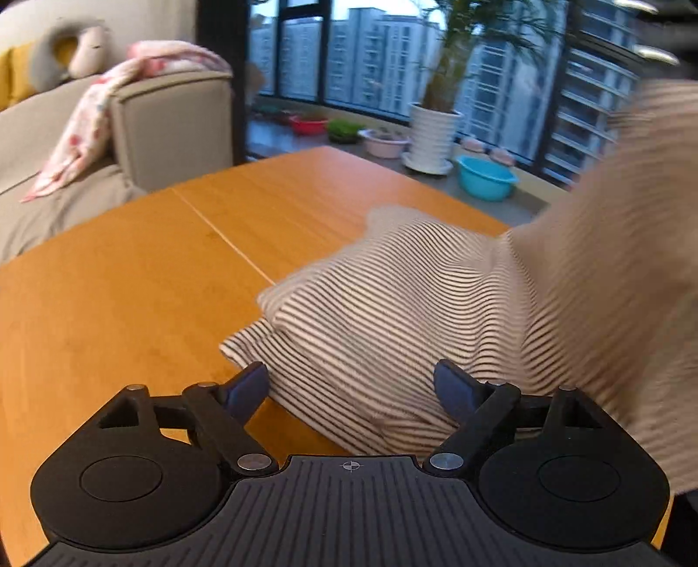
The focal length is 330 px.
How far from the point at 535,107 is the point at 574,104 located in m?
0.275

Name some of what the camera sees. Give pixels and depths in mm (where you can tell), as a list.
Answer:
- potted palm (436, 131): 1691 mm
- striped garment (392, 305)
- sofa (165, 126): 523 mm
- wooden table (144, 279): 227 mm

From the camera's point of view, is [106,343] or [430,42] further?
[430,42]

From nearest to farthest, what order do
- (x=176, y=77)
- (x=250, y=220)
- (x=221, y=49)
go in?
(x=250, y=220)
(x=176, y=77)
(x=221, y=49)

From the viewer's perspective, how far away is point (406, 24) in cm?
182.5

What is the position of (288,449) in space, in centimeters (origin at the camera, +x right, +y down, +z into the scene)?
(-2.9, 7.7, 14.0)

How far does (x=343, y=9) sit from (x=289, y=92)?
3.754 feet

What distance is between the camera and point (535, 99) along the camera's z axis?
1.568 m

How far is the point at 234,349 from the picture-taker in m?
0.149

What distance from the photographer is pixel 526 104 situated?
1632 mm

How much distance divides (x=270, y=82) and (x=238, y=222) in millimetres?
3614

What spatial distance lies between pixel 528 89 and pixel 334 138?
57.82 inches

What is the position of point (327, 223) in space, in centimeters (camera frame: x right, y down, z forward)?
(-2.1, -6.2, 31.2)

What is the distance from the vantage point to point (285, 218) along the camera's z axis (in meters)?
0.312

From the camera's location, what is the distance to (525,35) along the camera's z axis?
129.6 cm

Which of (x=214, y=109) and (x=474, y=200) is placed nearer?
(x=214, y=109)

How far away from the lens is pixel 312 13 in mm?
2184

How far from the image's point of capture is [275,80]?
116.62 inches
